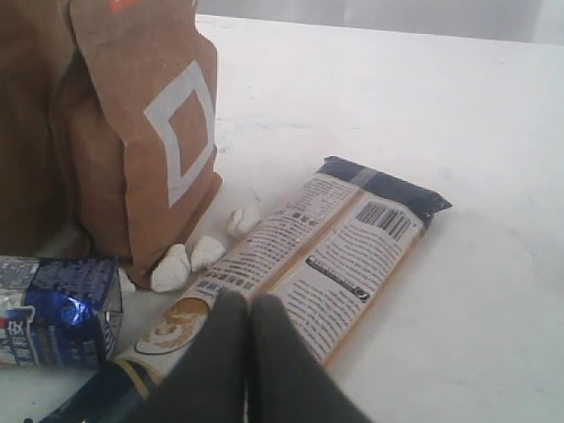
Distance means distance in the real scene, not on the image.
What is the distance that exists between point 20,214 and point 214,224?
0.424 feet

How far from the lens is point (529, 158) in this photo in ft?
1.633

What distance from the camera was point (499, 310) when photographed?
0.357 metres

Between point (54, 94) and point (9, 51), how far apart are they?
0.187ft

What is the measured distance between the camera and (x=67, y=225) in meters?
0.387

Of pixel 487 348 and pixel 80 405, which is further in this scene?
pixel 487 348

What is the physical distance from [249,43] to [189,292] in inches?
17.00

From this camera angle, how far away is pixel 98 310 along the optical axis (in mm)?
270

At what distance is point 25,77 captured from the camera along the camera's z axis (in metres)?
0.321

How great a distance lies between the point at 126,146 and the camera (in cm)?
27.7

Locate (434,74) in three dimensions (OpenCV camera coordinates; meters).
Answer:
(0.169, -0.153, 0.625)

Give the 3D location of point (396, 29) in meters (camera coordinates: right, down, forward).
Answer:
(0.162, -0.259, 0.799)

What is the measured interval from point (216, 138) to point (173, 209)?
159 mm

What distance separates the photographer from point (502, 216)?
43.1cm

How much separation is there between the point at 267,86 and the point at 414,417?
378 mm

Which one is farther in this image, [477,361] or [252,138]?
[252,138]

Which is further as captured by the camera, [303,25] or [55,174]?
[303,25]

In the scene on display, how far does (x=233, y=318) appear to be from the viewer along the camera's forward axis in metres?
0.103

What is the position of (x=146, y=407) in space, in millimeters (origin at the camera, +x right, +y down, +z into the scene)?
(-18, 26, 75)

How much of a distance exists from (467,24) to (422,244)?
0.505 m

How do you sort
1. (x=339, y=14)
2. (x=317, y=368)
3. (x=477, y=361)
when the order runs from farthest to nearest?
(x=339, y=14) > (x=477, y=361) > (x=317, y=368)

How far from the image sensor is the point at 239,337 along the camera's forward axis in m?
0.096

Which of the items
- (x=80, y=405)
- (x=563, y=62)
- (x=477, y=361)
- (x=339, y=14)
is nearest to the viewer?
(x=80, y=405)
